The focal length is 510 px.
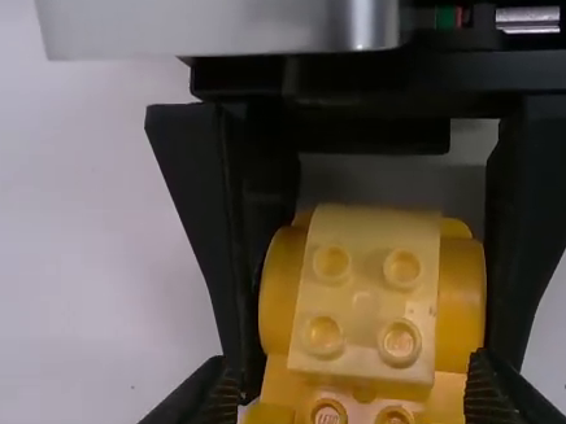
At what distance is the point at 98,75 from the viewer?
21.9cm

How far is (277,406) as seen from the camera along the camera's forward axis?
0.12 metres

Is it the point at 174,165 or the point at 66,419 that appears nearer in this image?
the point at 174,165

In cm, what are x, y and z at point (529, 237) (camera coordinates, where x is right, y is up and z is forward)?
(5.2, -0.6, 10.2)

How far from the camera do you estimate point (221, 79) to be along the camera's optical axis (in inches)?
4.79

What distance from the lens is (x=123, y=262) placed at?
17.7 centimetres

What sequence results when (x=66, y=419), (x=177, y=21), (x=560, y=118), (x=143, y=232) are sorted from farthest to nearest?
(x=143, y=232) > (x=66, y=419) > (x=560, y=118) > (x=177, y=21)

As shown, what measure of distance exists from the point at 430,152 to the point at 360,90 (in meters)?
0.06

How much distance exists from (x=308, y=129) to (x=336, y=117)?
0.02m

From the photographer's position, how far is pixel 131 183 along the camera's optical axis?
0.19 m

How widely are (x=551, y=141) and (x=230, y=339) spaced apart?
0.288 ft

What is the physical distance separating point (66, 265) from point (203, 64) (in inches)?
3.75

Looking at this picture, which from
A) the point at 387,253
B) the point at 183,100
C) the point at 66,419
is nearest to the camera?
the point at 387,253

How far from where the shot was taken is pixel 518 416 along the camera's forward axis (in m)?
0.07

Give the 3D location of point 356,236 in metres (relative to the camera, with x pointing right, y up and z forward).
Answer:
(0.018, -0.006, 0.122)

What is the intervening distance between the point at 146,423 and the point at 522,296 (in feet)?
0.26

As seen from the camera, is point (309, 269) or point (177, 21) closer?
point (177, 21)

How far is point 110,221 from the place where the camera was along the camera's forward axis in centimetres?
18.6

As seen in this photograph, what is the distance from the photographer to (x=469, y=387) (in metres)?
0.09

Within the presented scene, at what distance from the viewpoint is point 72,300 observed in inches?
6.89

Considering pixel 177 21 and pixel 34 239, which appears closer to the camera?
pixel 177 21

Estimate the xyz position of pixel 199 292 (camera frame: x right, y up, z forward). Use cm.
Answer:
(-2.6, -2.6, 16.7)

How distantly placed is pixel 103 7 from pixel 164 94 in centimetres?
15.4
